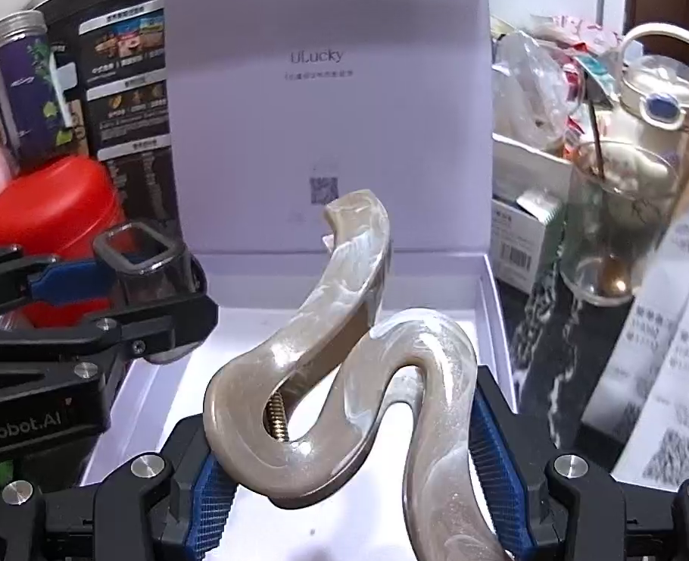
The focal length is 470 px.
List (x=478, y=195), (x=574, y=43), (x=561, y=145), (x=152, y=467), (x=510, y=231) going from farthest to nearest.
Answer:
(x=574, y=43) → (x=561, y=145) → (x=510, y=231) → (x=478, y=195) → (x=152, y=467)

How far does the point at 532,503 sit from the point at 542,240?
0.909 feet

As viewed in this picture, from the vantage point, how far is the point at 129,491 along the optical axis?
72 millimetres

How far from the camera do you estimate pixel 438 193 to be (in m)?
0.295

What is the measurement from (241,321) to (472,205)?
0.635 feet

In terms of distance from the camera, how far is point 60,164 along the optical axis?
0.271 m

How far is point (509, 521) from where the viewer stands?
0.074 meters

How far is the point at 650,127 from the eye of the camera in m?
0.308

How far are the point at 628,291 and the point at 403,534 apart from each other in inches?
9.85

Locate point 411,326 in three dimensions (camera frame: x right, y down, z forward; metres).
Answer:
(0.015, 0.010, 0.105)

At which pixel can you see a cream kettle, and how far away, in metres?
(658, 97), 0.292 metres

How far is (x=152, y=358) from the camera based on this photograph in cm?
15.2

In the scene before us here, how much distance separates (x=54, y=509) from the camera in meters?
0.069

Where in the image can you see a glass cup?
(611, 218)

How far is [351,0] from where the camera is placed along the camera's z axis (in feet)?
0.839

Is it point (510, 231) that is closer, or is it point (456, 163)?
point (456, 163)

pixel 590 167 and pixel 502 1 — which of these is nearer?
pixel 590 167

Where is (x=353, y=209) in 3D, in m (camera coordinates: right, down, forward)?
(0.002, -0.020, 0.132)

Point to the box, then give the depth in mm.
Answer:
(437, 271), 320 mm

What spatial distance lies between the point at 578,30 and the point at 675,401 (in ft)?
2.252
